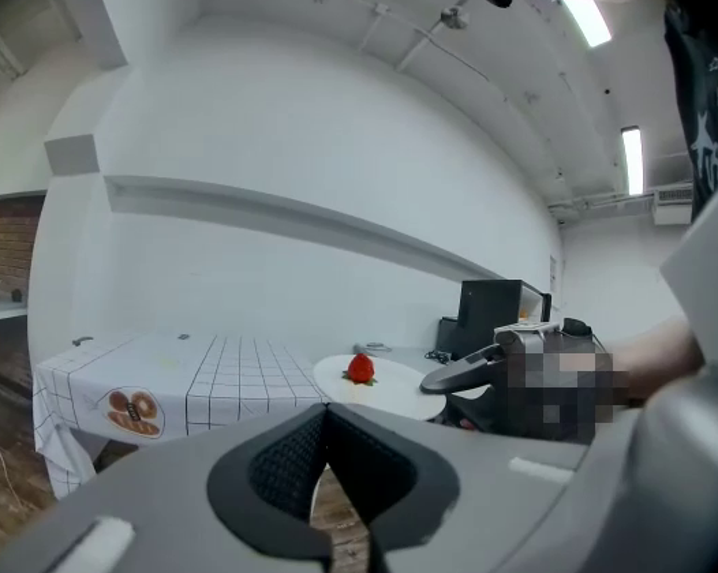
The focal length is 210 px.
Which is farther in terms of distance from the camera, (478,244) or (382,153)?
(478,244)

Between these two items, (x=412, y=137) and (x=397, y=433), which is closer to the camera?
(x=397, y=433)

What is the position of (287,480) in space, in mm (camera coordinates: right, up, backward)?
(-27, -80, -59)

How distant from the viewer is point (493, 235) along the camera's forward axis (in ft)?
5.63

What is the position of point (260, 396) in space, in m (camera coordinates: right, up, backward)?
(-0.228, -0.257, -0.405)

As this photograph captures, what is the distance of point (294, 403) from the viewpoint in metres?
0.44

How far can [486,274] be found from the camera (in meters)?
1.72

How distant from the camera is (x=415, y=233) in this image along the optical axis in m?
1.26

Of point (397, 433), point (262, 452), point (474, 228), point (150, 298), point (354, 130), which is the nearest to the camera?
point (262, 452)

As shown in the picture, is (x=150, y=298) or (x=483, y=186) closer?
(x=150, y=298)

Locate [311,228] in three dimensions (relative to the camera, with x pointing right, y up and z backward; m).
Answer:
(-0.235, 0.300, -1.019)

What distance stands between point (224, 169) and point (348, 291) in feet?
2.86

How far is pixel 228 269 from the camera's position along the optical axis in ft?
2.78

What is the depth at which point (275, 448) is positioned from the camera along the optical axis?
58 millimetres

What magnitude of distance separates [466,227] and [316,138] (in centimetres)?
120.7

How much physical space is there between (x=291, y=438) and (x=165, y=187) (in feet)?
4.02

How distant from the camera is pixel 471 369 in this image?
0.683ft

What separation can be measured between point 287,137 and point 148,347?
115.0 cm

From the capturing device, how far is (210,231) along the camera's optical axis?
32.19 inches

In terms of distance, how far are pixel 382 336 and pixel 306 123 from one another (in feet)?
4.24

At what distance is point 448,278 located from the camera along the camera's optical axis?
146.0 centimetres

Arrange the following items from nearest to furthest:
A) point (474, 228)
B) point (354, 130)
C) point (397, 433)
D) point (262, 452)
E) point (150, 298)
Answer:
point (262, 452)
point (397, 433)
point (150, 298)
point (354, 130)
point (474, 228)

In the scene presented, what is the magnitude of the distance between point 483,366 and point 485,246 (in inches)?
69.23
